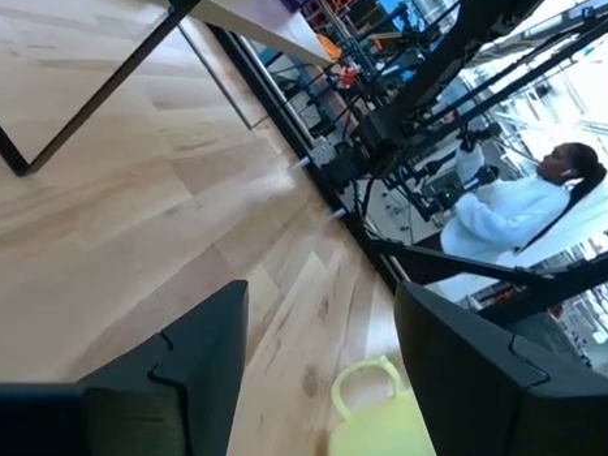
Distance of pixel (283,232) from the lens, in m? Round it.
0.51m
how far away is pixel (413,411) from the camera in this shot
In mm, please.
312mm
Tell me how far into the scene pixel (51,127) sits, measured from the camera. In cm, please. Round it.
28cm
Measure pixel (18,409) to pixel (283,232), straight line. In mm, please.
475mm
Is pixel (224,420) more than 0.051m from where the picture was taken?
yes
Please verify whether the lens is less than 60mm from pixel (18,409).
yes
